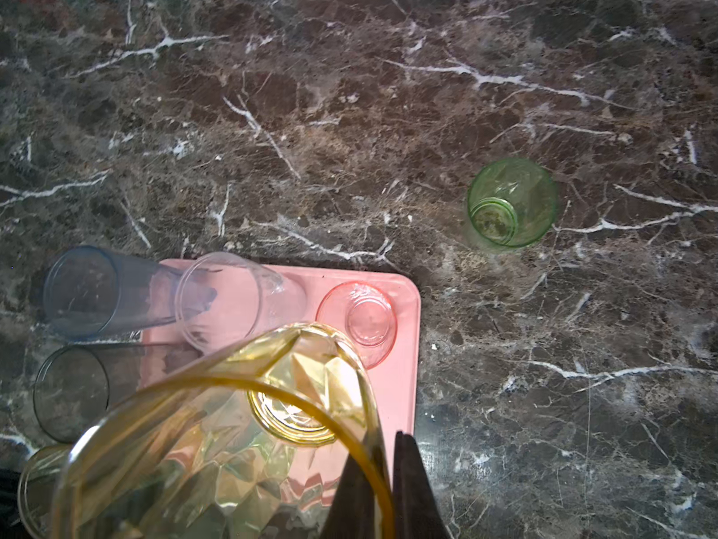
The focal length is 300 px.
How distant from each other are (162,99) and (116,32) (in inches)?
5.48

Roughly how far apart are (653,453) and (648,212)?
0.851 ft

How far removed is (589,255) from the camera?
1.136 ft

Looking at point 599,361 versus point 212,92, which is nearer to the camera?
point 599,361

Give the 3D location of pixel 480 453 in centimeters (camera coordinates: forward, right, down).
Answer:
(34.8, 14.7, 20.7)

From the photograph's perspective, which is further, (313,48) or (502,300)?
(313,48)

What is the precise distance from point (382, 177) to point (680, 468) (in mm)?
469

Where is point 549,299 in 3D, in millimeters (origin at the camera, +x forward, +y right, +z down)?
(350, 232, 34)

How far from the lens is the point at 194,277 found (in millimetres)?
291

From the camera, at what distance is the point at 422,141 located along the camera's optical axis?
1.316 feet

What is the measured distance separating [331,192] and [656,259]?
405 mm

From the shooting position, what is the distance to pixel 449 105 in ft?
1.31

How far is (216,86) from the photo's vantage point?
47.0 cm

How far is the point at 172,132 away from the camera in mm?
477

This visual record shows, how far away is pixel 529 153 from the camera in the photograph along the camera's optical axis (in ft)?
1.22

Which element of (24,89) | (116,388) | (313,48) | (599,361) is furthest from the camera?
(24,89)

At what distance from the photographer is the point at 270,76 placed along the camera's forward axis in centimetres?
45.4
